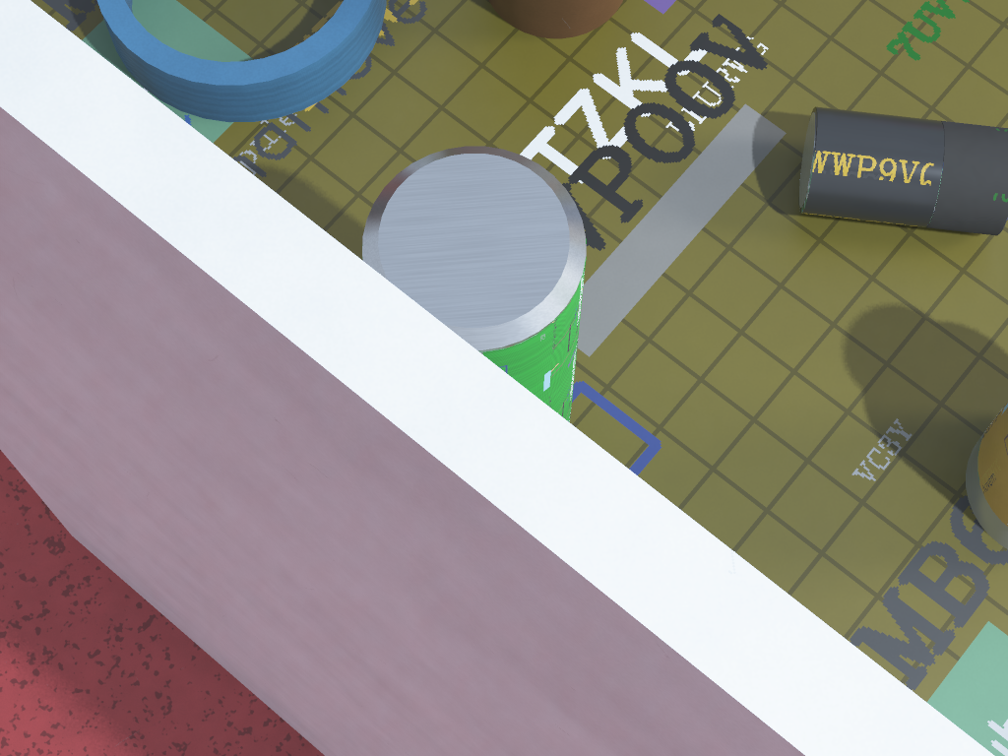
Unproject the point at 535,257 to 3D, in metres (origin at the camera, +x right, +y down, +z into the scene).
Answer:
(0.007, -0.028, 0.428)

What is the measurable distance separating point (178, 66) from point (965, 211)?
0.25 metres

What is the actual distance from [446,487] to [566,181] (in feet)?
0.87

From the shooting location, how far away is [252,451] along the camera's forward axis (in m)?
0.45

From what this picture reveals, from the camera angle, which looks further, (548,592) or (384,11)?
(384,11)

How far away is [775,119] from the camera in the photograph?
59.1 cm

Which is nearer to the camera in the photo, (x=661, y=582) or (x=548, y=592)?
(x=661, y=582)

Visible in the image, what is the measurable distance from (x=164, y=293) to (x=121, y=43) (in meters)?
0.23

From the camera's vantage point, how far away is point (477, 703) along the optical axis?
0.52 metres

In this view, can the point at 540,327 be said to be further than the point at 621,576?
Yes

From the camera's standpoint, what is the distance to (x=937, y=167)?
1.803ft

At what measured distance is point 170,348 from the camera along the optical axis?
1.380 ft

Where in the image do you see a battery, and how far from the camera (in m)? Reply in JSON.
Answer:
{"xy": [905, 171], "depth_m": 0.550}

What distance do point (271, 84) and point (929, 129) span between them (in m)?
0.20

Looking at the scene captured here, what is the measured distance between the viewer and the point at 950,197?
0.55m

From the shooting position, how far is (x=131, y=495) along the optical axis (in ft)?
2.48

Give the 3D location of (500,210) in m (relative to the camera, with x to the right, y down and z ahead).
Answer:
(-0.001, -0.040, 0.432)

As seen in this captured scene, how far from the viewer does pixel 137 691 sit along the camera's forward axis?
1.24 metres
